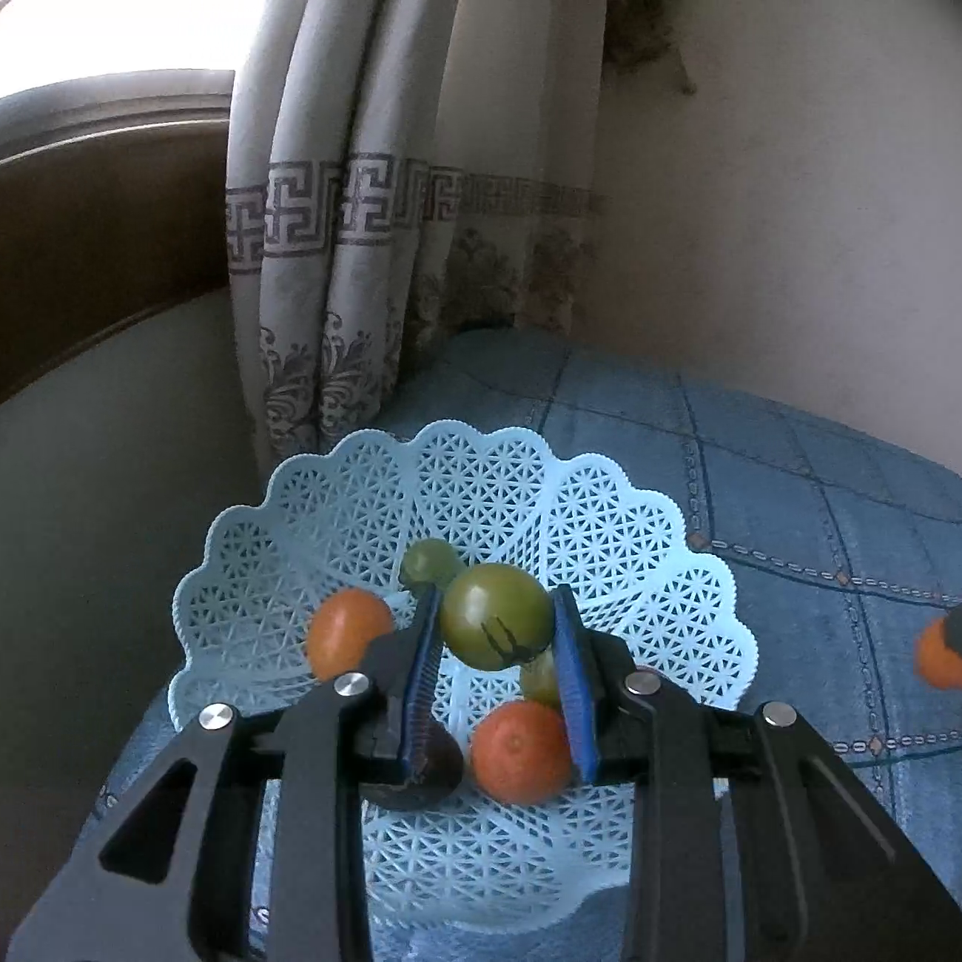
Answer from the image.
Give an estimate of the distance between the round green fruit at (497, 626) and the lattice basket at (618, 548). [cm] In the real scene, the round green fruit at (497, 626) and the lattice basket at (618, 548) are separated by 12.7 centimeters, point to point.
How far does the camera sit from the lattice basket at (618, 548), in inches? In this image, the depth of the lattice basket at (618, 548) is roughly 8.5 inches.
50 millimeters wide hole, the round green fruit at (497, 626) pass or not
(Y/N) Y.
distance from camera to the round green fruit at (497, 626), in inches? The z-distance from the camera to the round green fruit at (497, 626) is 4.1 inches.
